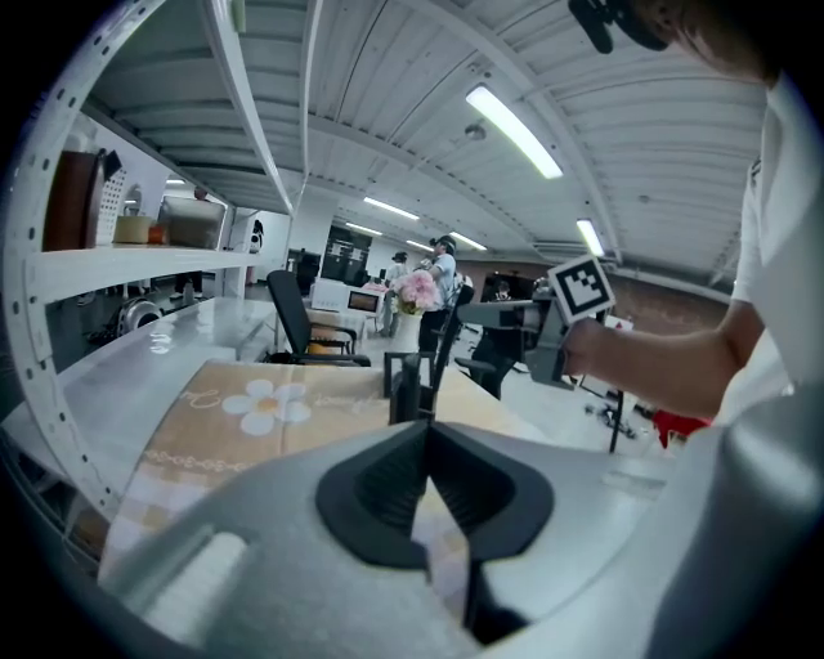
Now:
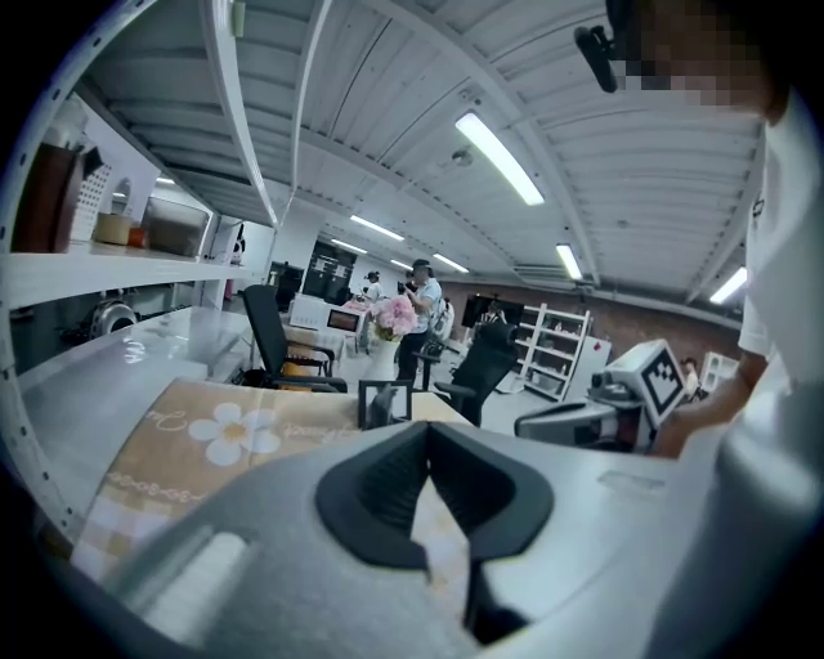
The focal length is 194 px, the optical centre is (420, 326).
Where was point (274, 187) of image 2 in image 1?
[287, 175]
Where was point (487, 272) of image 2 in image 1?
[505, 249]
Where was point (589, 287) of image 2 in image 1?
[611, 265]
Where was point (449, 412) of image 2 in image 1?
[471, 385]
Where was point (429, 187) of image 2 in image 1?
[442, 164]
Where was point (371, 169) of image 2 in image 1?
[381, 149]
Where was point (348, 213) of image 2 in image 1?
[361, 195]
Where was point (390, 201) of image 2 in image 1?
[403, 180]
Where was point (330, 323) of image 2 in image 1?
[350, 305]
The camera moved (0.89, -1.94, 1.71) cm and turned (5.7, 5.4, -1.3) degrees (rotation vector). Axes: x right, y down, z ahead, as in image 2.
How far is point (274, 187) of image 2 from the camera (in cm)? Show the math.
Same point in image 1: (287, 175)
Lens distortion: too large to triangulate
Depth ≈ 279.8 cm
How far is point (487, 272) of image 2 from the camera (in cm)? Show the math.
Same point in image 1: (505, 249)
Lens distortion: small
Without the rotation = (505, 249) rotated by (-5.7, -5.4, 1.3) degrees = (483, 274)
Shift in x = 483 - 487 = -4 px, too small to triangulate
Depth ≈ 504.6 cm
